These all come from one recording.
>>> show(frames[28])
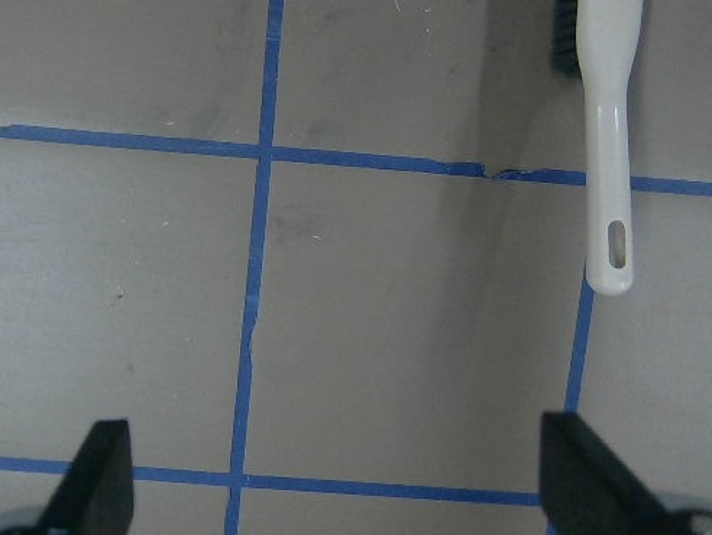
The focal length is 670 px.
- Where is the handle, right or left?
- Right
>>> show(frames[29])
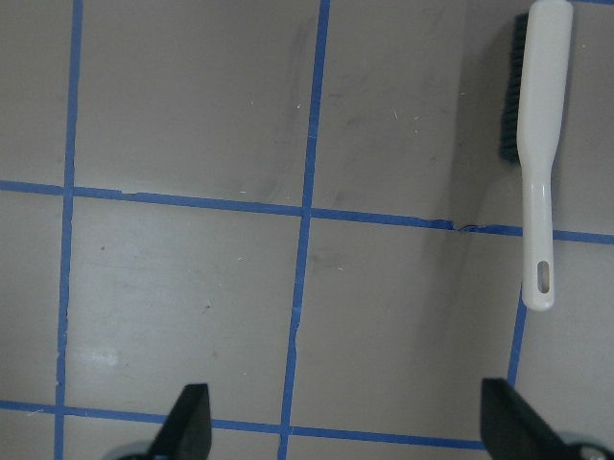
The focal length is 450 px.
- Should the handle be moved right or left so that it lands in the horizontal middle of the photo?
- Left
